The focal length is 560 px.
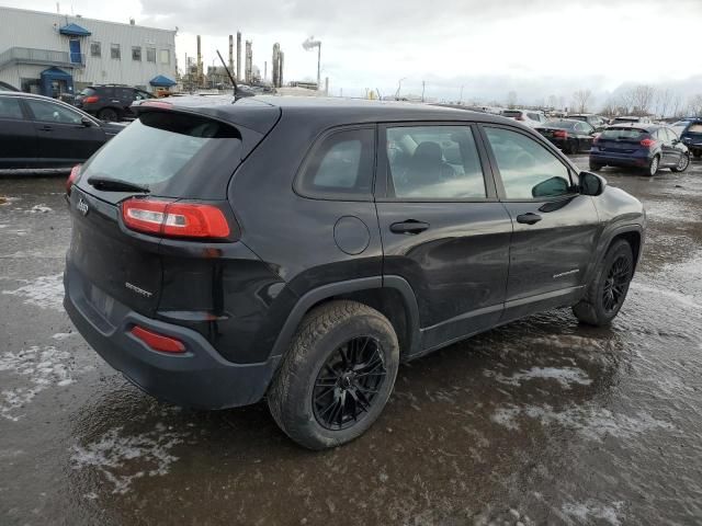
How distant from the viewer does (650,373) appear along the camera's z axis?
12.6 ft

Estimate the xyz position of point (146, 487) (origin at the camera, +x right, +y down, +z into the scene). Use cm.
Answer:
(-91, 100, 249)

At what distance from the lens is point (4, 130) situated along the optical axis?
9180 millimetres

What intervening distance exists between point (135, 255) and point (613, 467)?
8.25 feet

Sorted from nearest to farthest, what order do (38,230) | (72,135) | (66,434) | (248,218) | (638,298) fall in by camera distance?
(248,218) < (66,434) < (638,298) < (38,230) < (72,135)

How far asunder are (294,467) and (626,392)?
7.30ft

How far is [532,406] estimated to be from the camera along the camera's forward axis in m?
3.34

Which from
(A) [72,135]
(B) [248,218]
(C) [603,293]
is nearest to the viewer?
(B) [248,218]

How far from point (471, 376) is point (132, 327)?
2.17 metres

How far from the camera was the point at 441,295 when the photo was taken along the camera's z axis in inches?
123

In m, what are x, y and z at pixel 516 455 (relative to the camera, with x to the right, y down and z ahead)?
(0.84, 0.99, 2.86)

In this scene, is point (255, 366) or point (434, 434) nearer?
point (255, 366)

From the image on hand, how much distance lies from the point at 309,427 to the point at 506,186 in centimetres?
190

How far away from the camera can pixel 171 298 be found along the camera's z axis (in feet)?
7.70

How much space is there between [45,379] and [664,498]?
335 cm

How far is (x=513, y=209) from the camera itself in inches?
136

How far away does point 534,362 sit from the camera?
3.92 m

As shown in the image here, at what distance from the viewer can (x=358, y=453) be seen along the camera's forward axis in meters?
2.82

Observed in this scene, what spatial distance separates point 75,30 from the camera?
155ft

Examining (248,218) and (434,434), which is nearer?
(248,218)

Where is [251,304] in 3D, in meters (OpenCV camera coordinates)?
(-0.42, 0.18, 2.38)

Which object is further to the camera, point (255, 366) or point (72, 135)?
point (72, 135)

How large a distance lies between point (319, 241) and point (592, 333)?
2.96 meters
